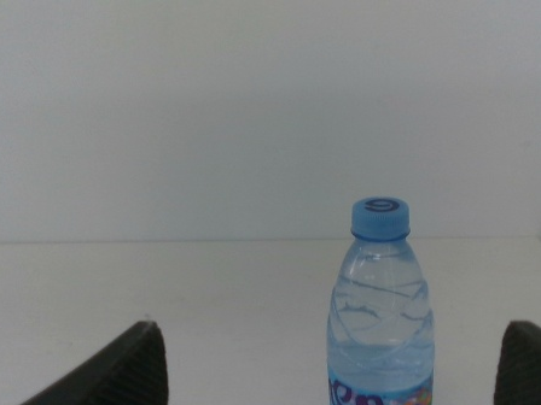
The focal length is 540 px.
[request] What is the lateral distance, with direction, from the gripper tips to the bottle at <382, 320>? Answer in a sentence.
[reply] I need to move sideways to line up with the bottle at <382, 320>, and the move is 3.8 cm right.
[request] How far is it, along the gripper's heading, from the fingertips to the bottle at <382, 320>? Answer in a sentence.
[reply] The gripper's remaining advance to be level with the bottle at <382, 320> is 16.6 cm.
